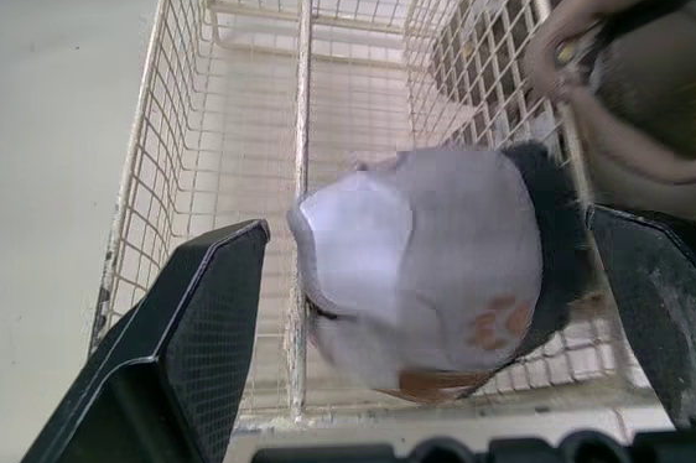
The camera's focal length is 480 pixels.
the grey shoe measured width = 6.5 centimetres
